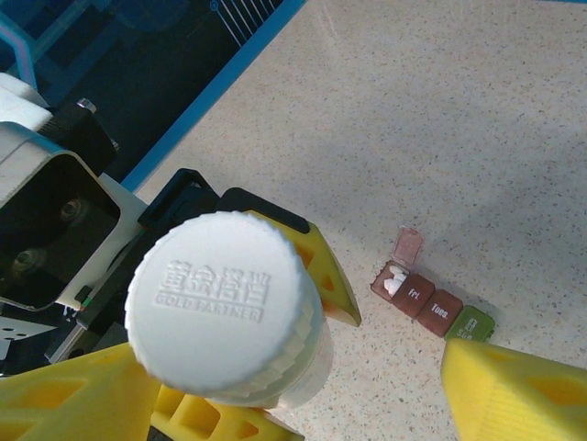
(1) Please state where the pill strip is relative to the camera as three numbers (x, y, z) in millimetres, using axes x right, y up, z backward.
Solution: (129, -79, -337)
